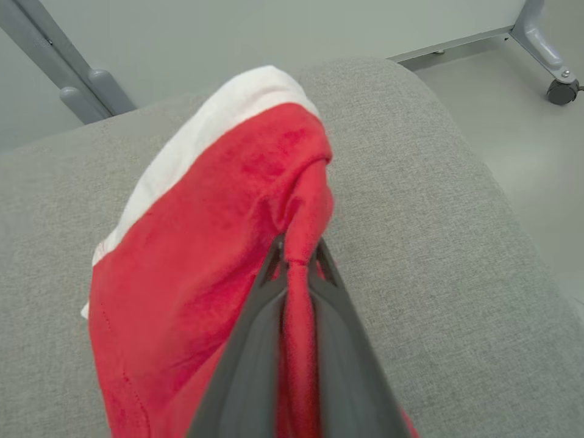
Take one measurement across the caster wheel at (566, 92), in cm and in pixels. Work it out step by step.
Real size ≈ 6.2 cm
Opposite edges: (547, 92), (577, 93)
Apparent size = √((577 - 547)² + (93 - 92)²) = 30 px
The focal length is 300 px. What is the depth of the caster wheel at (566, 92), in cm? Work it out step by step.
Depth = focal length · real size / apparent size = 300 · 6.2 / 30 = 62.0 cm
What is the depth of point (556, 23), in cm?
75.4
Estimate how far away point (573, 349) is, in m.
0.151
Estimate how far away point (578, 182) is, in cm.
58.9
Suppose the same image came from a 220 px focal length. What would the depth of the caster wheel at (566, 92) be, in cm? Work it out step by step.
Depth = focal length · real size / apparent size = 220 · 6.2 / 30 = 45.5 cm
